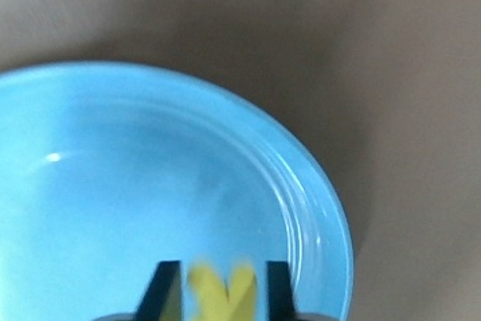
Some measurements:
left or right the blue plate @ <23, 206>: left
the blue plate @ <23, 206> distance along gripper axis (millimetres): 35
